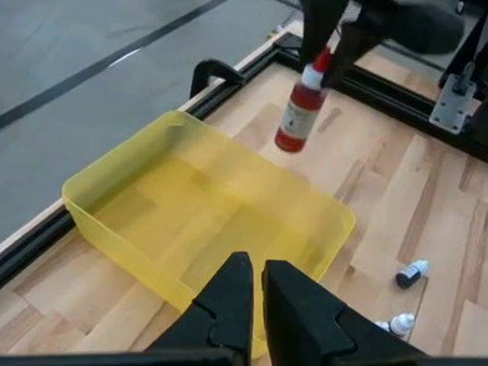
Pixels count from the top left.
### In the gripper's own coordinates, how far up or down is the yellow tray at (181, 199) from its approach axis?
Down: 10.9 centimetres.

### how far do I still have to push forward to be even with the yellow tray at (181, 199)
36.4 centimetres.

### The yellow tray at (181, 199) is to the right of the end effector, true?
No.

